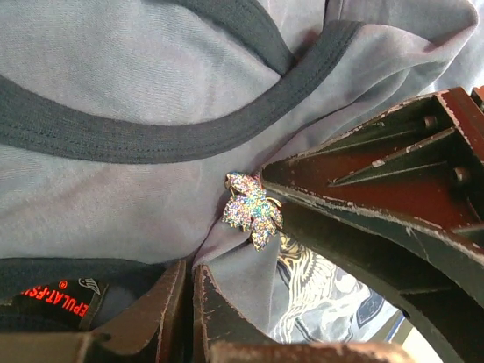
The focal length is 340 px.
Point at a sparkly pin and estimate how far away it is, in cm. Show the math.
Position in the image: (251, 210)
Edge pixels: (231, 192), (277, 231)
Span in pixels = √((277 - 231)² + (231 - 192)²) = 60 px
True span ≈ 3.3 cm
Depth = focal length · true span / span in pixels = 340 · 3.3 / 60 = 18.7 cm
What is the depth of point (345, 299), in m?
0.24
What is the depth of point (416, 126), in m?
0.15
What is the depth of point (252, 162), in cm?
18.3
